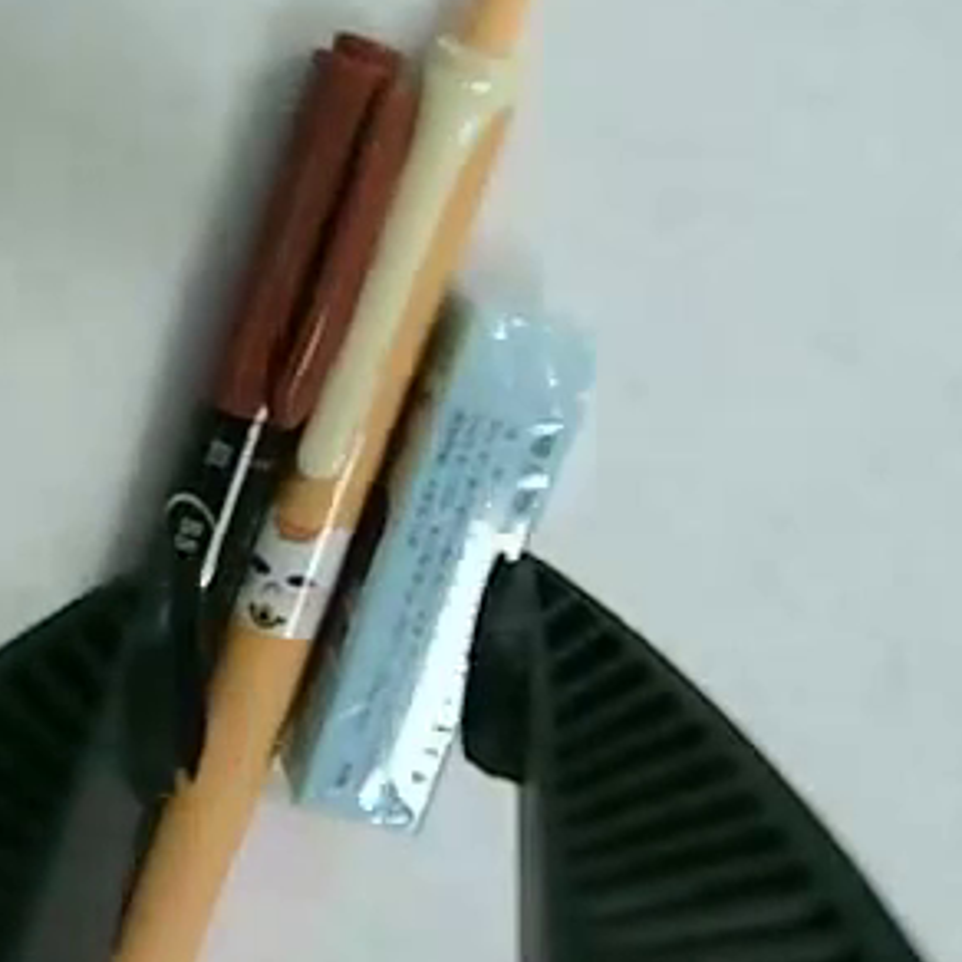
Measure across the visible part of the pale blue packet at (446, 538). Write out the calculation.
Actual size: about 6.2 cm
Edge pixels: (344, 812), (532, 312)
Size in the image = sqrt((532 - 344)^2 + (812 - 312)^2) = 534 px
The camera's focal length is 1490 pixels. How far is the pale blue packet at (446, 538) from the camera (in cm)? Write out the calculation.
Distance from the camera = focal length * actual size / size in the image = 1490 * 6.2 / 534 = 17.3 cm
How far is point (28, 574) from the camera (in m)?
0.174
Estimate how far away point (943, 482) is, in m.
0.193
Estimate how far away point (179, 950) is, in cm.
17.7
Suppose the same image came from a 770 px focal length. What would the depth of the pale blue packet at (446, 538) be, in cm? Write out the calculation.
Distance from the camera = focal length * actual size / size in the image = 770 * 6.2 / 534 = 8.9 cm
